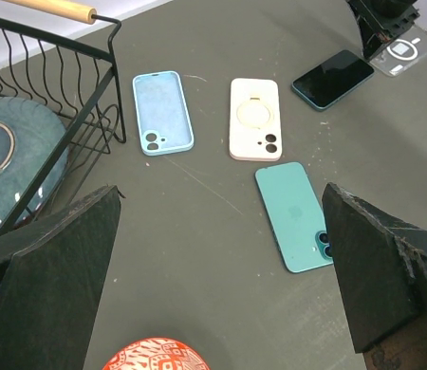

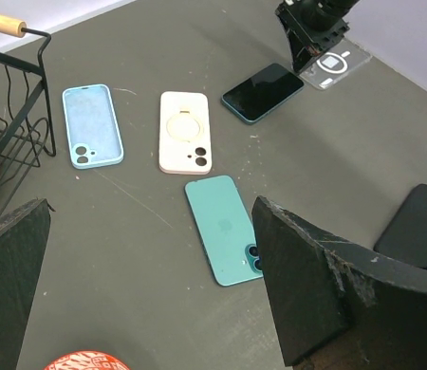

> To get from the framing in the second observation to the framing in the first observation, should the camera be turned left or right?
left
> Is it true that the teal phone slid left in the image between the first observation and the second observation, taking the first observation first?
yes
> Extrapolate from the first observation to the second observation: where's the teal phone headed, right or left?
left
